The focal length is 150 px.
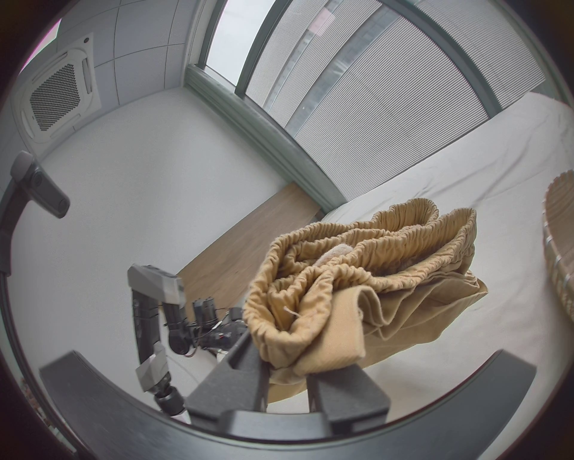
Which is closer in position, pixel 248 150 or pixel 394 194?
pixel 394 194

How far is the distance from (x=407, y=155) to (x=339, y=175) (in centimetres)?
60.1

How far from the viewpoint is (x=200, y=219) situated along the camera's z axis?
104.1 centimetres

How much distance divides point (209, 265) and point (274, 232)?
0.534 metres

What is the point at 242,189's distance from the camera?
4.193 feet

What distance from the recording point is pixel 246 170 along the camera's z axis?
4.440 ft

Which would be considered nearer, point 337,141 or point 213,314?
point 213,314

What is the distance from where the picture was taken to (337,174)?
4.338ft

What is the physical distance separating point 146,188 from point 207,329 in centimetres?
118.5

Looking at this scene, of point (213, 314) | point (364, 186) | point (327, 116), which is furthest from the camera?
point (364, 186)

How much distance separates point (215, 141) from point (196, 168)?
0.372 m

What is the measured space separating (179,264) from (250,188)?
83.0cm

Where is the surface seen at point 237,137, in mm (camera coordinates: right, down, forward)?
(-503, -958, 1411)

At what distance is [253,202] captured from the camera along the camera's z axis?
1.294 m

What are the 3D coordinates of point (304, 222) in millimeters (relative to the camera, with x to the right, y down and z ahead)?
(162, -77, 1356)

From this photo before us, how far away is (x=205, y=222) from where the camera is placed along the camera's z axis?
1.053 m

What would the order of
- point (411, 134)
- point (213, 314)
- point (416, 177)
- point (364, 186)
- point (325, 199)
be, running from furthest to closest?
1. point (325, 199)
2. point (364, 186)
3. point (411, 134)
4. point (416, 177)
5. point (213, 314)

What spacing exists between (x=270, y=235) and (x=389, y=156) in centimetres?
108.1

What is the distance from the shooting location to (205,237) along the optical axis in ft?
3.349

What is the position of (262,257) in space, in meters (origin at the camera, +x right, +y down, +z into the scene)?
(-0.174, 0.187, 1.093)

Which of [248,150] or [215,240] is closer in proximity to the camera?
[215,240]

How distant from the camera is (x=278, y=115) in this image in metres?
1.281

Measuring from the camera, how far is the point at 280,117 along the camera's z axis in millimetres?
1288
